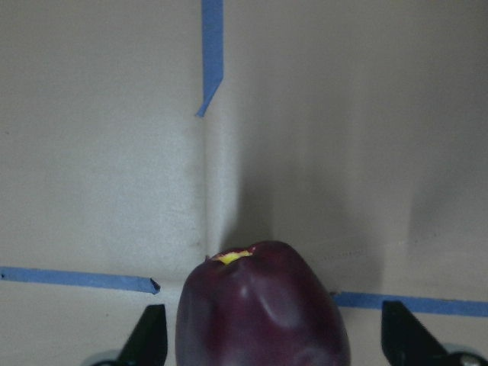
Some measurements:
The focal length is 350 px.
In the wrist camera frame, the gripper points at the dark maroon apple by going up.
The dark maroon apple sits fourteen centimetres from the camera.
